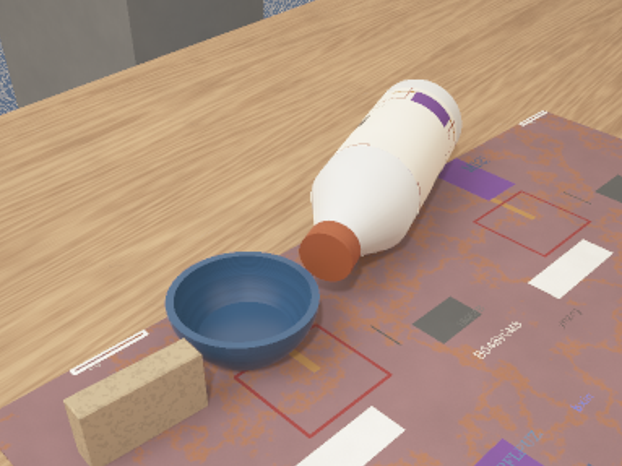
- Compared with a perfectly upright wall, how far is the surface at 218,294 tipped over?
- 32°
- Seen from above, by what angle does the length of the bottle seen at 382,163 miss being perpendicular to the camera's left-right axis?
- 23°
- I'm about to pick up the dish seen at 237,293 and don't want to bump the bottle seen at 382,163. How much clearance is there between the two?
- 0.5 cm
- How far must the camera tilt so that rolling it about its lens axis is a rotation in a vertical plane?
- 34°
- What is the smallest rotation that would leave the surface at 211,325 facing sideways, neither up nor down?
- 88°
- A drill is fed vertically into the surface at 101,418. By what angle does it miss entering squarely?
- 89°
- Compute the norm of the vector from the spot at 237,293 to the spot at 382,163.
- 10.7 cm
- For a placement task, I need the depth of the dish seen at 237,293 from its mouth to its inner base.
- 2.3 cm
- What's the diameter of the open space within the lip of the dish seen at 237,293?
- 6.7 cm
